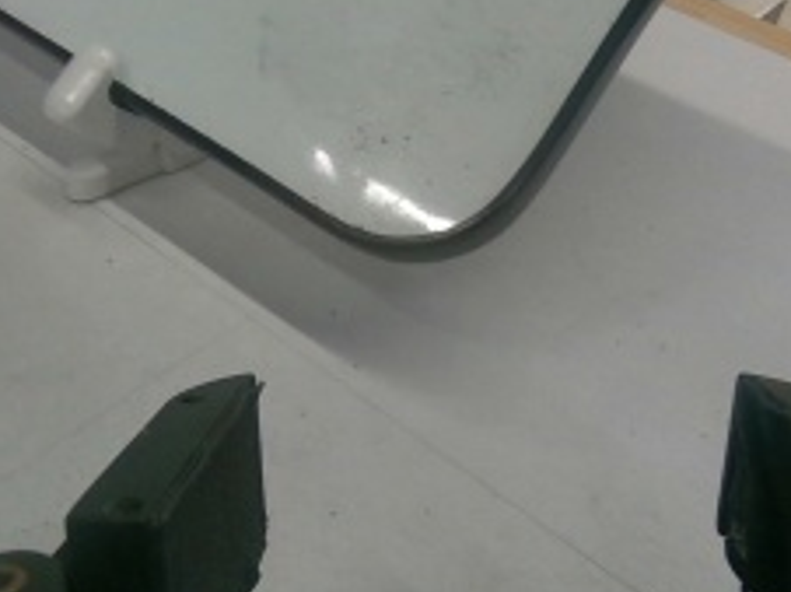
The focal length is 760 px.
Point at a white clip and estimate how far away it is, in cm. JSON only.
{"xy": [145, 152], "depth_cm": 21.1}
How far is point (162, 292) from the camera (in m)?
0.190
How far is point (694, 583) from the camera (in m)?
0.158
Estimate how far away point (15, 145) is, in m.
0.221
